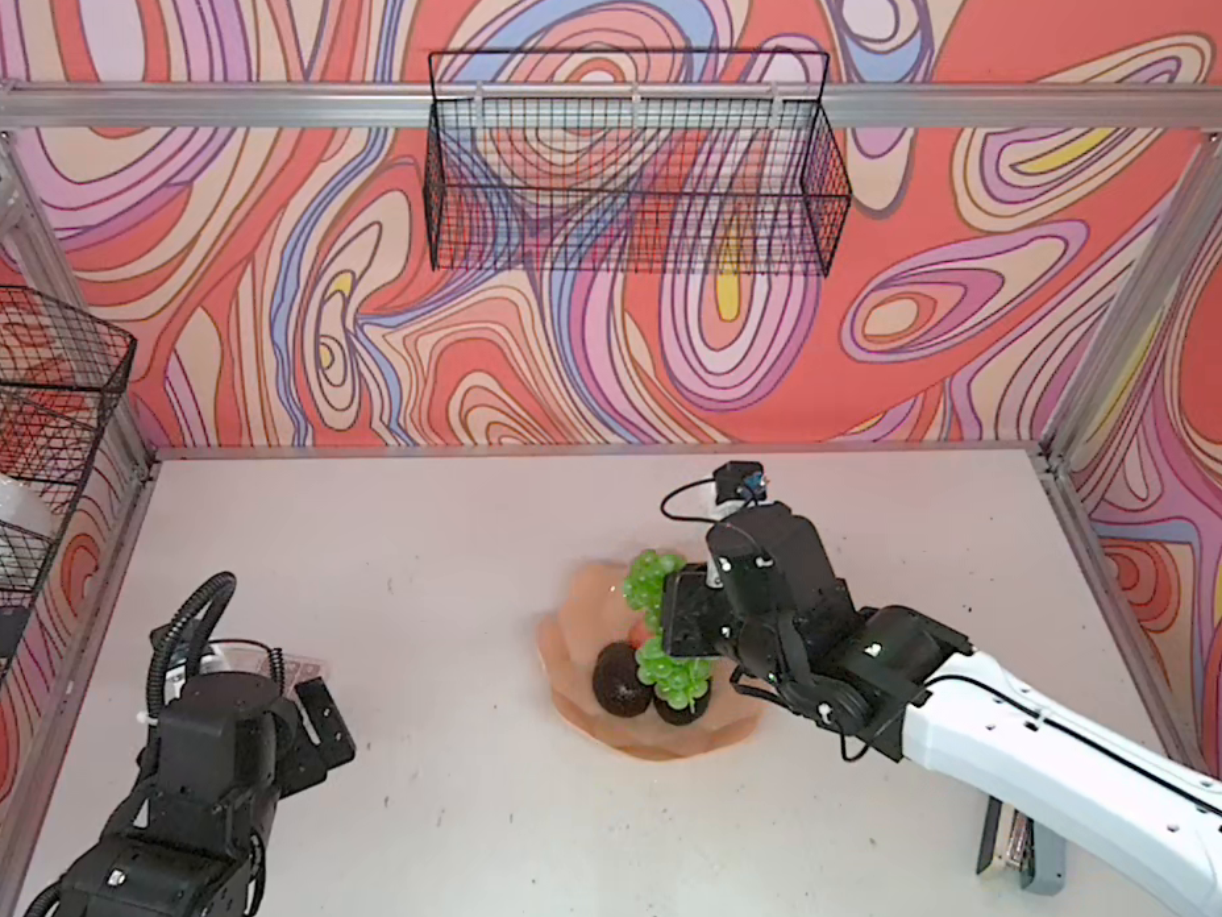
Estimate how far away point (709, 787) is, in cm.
94.4
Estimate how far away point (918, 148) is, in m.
0.989
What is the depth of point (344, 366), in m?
1.179
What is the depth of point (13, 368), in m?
1.005
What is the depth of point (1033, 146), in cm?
98.5
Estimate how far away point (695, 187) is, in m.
1.025
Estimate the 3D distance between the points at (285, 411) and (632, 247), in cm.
48.3
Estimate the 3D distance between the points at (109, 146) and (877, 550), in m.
0.931
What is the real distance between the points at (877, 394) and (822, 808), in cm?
55.4
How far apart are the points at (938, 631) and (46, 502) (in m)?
0.661
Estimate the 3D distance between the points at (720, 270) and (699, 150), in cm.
14.3
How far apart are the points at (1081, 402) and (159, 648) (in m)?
1.138
